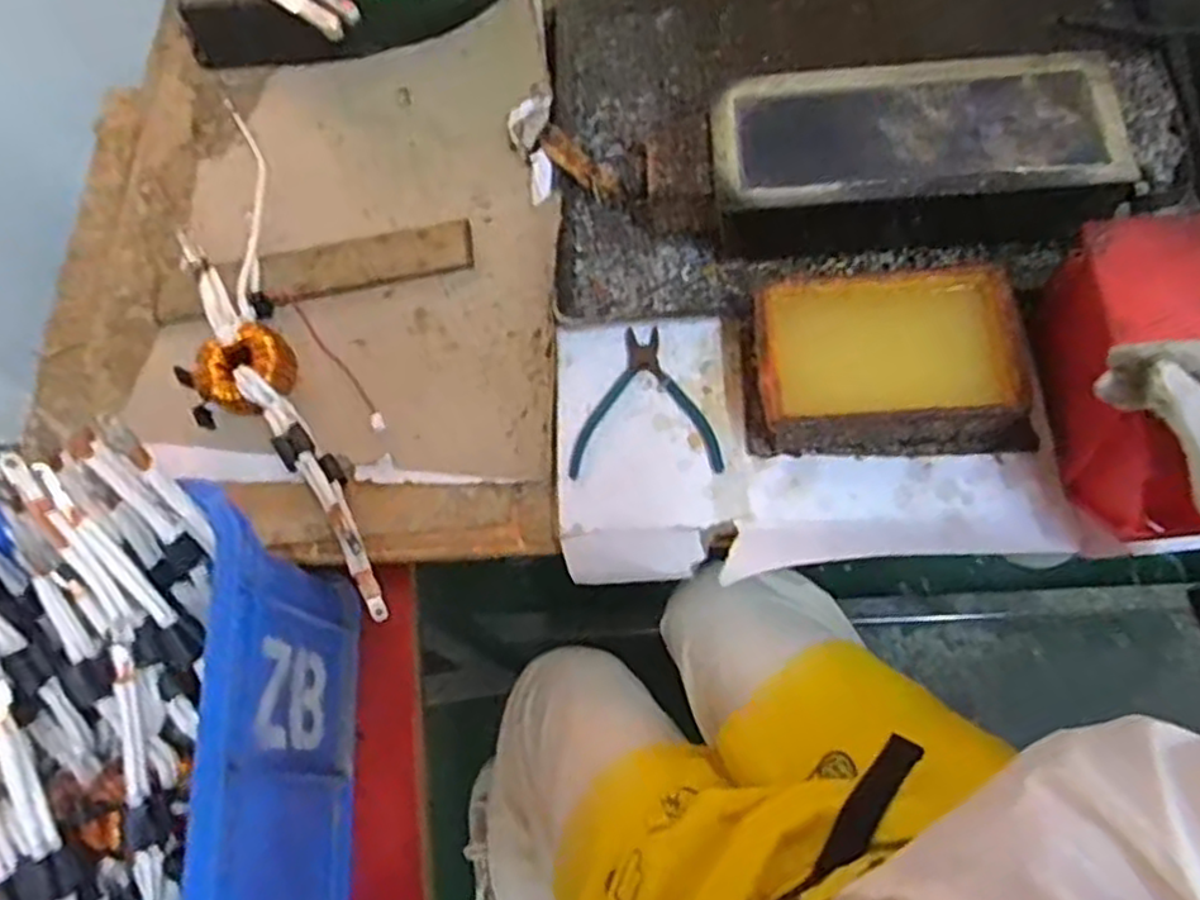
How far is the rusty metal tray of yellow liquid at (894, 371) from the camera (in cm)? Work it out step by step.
Edge pixels: (752, 359), (1028, 359)
True span across the line of sight: about 22.4 cm
Span in pixels = 1028 - 752 = 276 px
Focal length: about 820 px
Distance = focal length * true span / span in pixels = 820 * 22.4 / 276 = 66.6 cm
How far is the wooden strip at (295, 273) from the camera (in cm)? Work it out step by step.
Edge pixels: (155, 301), (473, 243)
True span across the line of sight: about 30.7 cm
Span in pixels = sqrt((473 - 155)^2 + (301 - 243)^2) = 323 px
Distance = focal length * true span / span in pixels = 820 * 30.7 / 323 = 77.9 cm
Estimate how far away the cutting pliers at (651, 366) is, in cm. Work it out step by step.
Edge pixels: (566, 464), (724, 464)
True span across the line of sight: about 13.4 cm
Span in pixels = 724 - 566 = 158 px
Distance = focal length * true span / span in pixels = 820 * 13.4 / 158 = 69.5 cm
